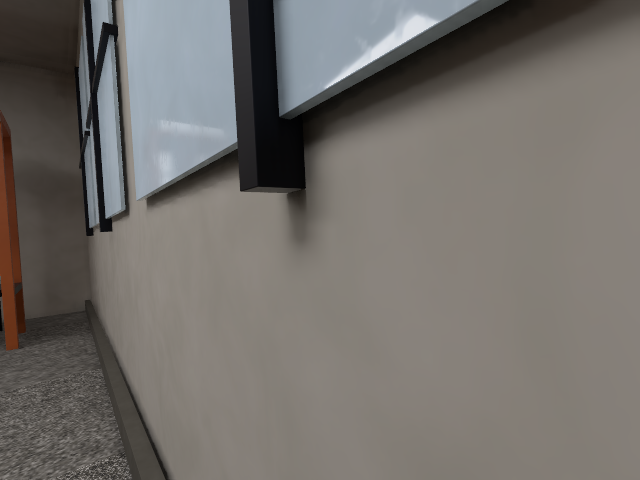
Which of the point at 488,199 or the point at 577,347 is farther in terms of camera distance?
the point at 488,199

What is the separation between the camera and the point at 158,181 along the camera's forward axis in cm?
110.9

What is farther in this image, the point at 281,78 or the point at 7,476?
the point at 7,476

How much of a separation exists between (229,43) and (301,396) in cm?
62.3

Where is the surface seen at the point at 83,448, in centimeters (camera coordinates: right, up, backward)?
(-135.6, -119.6, -193.9)

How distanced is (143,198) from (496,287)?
142.1cm

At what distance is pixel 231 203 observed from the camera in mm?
739

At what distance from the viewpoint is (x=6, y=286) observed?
12.451 ft

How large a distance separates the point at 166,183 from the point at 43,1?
4.786 meters

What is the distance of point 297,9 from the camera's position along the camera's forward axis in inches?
17.01

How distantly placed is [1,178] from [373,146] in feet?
16.353

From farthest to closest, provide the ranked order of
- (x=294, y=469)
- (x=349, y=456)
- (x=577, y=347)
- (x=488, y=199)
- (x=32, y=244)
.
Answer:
(x=32, y=244) > (x=294, y=469) > (x=349, y=456) > (x=488, y=199) > (x=577, y=347)

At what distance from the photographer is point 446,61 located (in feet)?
1.035

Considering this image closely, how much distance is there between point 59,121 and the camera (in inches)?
220.15

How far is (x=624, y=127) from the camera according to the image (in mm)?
219

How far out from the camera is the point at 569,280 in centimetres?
24.8

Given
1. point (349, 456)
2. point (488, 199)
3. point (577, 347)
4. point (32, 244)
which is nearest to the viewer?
point (577, 347)

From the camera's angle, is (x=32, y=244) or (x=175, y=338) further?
(x=32, y=244)

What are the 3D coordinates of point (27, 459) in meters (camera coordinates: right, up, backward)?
(-1.613, -1.211, -1.865)

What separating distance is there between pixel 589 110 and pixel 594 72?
25mm

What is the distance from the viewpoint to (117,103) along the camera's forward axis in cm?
185.7

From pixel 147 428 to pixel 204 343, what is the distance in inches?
51.32

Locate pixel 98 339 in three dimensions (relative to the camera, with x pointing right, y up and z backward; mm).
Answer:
(-2253, -1012, -3439)
